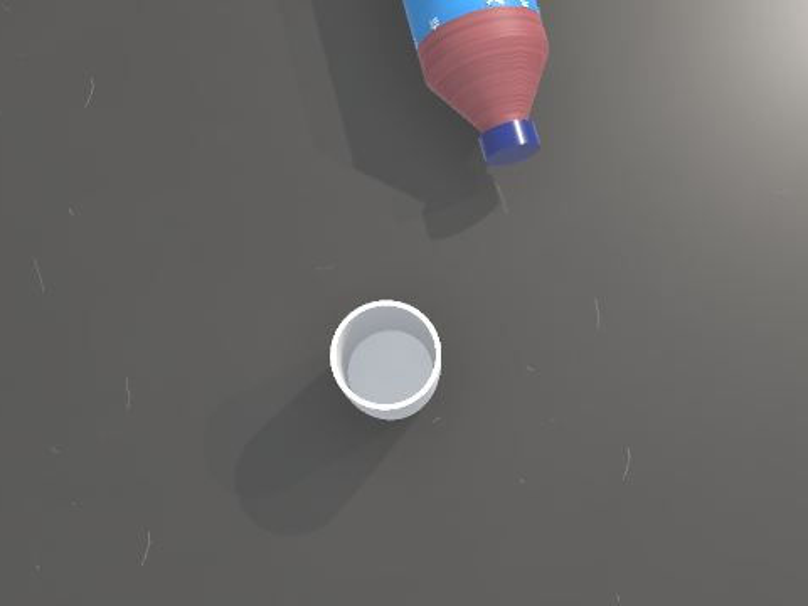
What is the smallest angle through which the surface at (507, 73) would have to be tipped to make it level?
35°

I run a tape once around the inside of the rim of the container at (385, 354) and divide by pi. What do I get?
5 cm

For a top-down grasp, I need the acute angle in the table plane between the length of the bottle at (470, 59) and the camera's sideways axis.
76°

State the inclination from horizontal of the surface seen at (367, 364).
0°

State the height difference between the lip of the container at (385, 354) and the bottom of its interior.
5 cm

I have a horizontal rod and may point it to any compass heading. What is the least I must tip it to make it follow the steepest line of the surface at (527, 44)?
49°

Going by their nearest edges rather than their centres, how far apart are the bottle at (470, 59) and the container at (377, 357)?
9 cm

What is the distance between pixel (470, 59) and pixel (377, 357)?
16 cm

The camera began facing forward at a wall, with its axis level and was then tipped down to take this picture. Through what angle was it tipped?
77°

